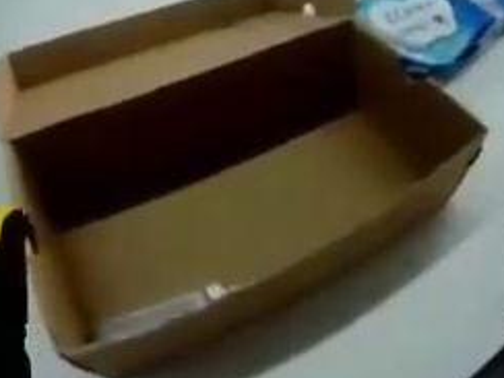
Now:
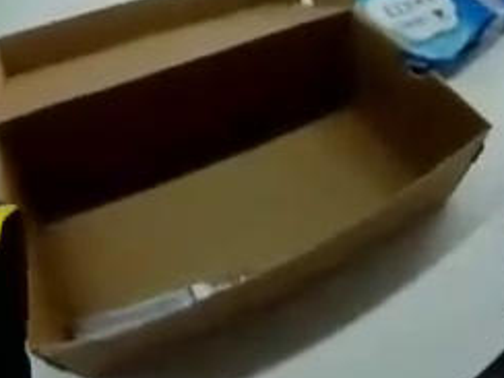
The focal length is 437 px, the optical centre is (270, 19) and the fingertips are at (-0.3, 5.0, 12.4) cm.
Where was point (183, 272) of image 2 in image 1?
[198, 275]
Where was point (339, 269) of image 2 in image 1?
[346, 270]
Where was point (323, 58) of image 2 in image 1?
[326, 67]
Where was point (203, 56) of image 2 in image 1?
[212, 68]
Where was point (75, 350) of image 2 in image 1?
[97, 351]
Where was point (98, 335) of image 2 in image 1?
[117, 337]
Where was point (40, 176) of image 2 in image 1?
[57, 187]
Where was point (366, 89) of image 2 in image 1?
[368, 96]
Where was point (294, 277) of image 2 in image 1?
[303, 278]
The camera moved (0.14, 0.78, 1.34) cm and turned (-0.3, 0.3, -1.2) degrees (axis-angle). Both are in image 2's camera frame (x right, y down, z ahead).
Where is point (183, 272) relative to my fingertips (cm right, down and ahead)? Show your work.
In image 1: (198, 275)
Lens distortion: too large to triangulate
Estimated depth ≈ 25.1 cm
Right of the camera ≈ -5.8 cm
Down from the camera ≈ 16.8 cm
From the fingertips = (right, down, depth) − fingertips = (-5.8, 16.8, 25.1) − (-0.3, 5.0, 12.4) = (-5.5, 11.8, 12.7) cm
Between the fingers? no
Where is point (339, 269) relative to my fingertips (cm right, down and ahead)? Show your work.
In image 1: (346, 270)
Lens distortion: too large to triangulate
Estimated depth ≈ 25.3 cm
Right of the camera ≈ 4.6 cm
Down from the camera ≈ 16.6 cm
From the fingertips = (right, down, depth) − fingertips = (4.6, 16.6, 25.3) − (-0.3, 5.0, 12.4) = (4.9, 11.6, 12.9) cm
Between the fingers? no
